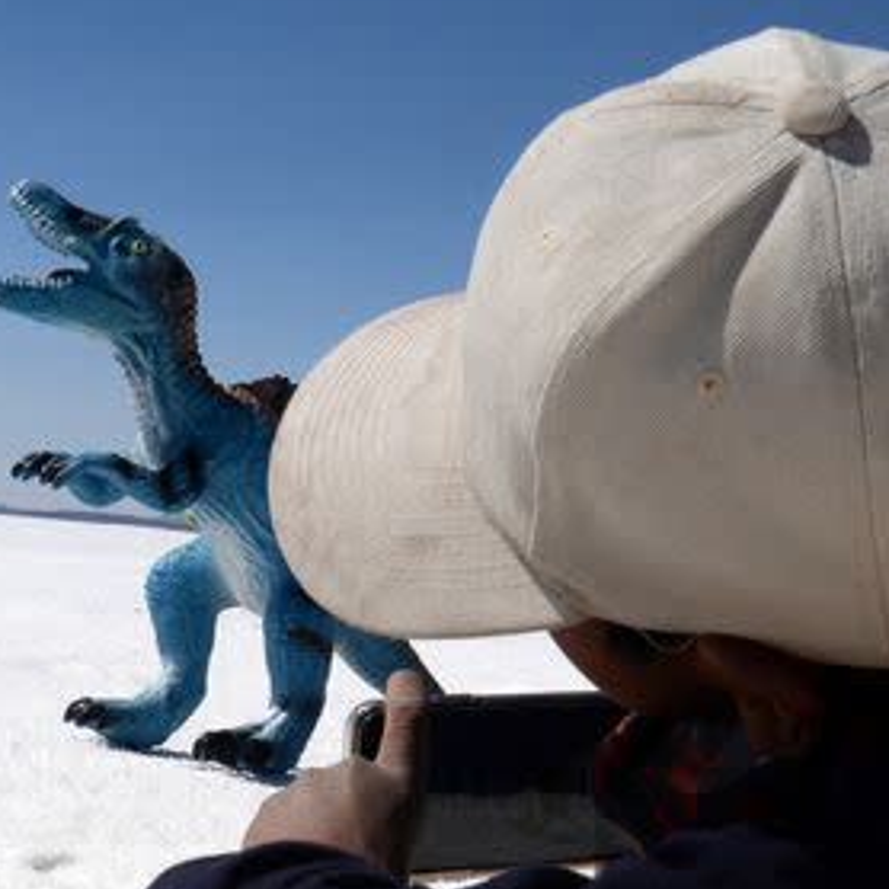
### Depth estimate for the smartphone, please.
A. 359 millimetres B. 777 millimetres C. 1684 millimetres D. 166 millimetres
B

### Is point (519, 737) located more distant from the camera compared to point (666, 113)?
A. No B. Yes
B

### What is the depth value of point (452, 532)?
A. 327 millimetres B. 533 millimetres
B

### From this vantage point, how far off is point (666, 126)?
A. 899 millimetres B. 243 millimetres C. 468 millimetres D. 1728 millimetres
C

